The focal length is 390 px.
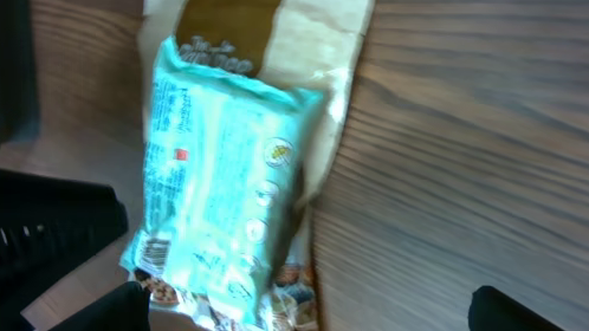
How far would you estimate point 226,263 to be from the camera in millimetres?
188

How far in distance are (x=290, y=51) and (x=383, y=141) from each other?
6.2 cm

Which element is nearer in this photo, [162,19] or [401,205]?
[401,205]

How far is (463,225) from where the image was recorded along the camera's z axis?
6.59 inches

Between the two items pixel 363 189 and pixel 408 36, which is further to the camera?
pixel 363 189

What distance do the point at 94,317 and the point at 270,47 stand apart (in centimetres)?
14.3

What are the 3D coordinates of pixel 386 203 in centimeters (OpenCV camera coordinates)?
(4.6, 1.9, 18.8)

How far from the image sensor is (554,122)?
13.9 centimetres

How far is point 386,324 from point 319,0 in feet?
0.558

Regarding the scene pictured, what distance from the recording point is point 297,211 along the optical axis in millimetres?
205

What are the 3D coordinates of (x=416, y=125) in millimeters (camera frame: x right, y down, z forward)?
(56, -18, 170)

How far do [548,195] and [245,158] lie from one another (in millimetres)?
124

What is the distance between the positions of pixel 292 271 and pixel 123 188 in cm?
18.0

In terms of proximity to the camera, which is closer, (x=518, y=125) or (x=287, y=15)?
(x=518, y=125)

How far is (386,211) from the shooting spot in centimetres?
18.9

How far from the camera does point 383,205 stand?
18.9 cm

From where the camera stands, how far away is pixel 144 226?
195 millimetres

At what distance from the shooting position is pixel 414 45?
16.3 centimetres

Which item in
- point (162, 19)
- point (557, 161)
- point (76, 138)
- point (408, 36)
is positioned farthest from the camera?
point (76, 138)

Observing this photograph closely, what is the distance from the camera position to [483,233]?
6.43 inches

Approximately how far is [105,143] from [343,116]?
22.8 centimetres

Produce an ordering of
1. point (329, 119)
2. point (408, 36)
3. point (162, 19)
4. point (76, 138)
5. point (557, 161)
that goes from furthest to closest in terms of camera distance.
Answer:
1. point (76, 138)
2. point (162, 19)
3. point (329, 119)
4. point (408, 36)
5. point (557, 161)

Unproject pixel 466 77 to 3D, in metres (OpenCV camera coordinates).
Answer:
(0.071, -0.036, 0.154)
